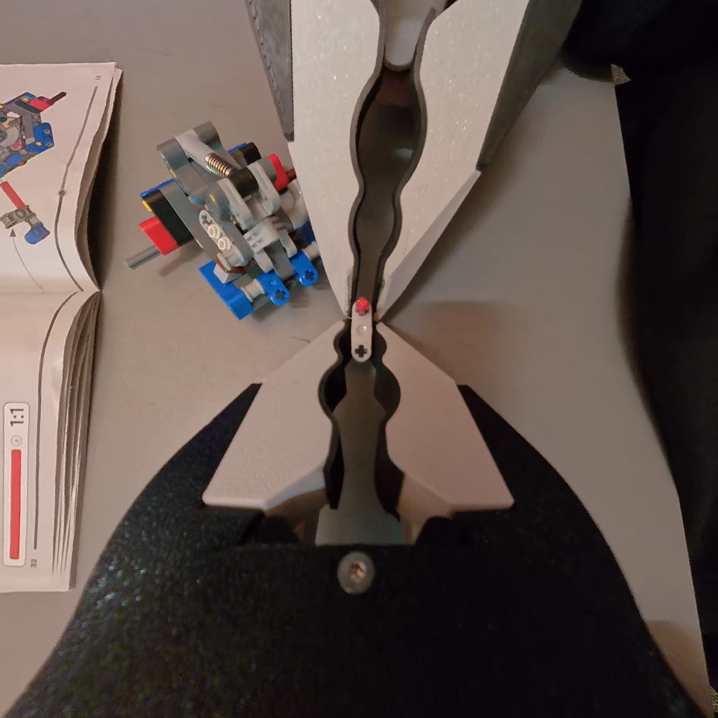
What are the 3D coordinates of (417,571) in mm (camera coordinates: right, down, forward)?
(9, 34, 50)

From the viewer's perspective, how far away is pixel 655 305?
144 mm

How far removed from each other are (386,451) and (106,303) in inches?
6.40

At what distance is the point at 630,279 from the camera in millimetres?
163

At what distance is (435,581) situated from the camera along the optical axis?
0.161 feet

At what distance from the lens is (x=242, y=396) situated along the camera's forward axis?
92 mm

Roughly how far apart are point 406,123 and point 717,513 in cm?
24.4

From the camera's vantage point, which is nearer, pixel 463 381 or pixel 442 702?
pixel 442 702

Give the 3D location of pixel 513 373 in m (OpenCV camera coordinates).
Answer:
(0.077, 0.007, 0.155)

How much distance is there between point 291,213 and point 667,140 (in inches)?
7.37

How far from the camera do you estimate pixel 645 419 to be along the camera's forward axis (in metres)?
0.152

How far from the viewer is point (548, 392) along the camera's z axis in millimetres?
154

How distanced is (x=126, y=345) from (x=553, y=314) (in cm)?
21.5

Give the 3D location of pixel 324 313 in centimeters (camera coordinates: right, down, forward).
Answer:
(-1.7, -2.4, 15.7)

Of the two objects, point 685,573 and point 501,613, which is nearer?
point 501,613

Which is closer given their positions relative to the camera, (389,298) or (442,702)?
(442,702)

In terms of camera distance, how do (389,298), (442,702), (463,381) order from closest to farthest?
1. (442,702)
2. (389,298)
3. (463,381)

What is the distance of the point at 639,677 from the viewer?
0.139 ft

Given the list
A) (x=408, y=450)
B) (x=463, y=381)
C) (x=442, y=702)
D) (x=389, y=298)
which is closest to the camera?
(x=442, y=702)

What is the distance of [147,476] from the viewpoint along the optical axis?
144 millimetres

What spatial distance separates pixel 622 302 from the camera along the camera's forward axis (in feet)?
0.528

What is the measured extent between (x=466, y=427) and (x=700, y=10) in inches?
8.97

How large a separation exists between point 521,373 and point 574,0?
127 mm
